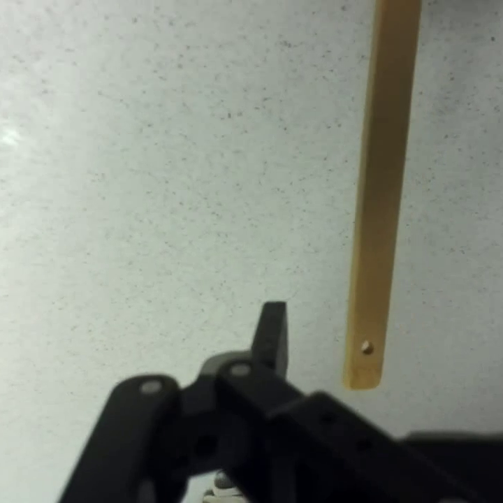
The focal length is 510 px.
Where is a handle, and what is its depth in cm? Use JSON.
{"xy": [381, 203], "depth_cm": 16.5}
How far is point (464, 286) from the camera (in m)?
0.412
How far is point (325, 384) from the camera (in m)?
0.470
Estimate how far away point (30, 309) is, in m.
0.356
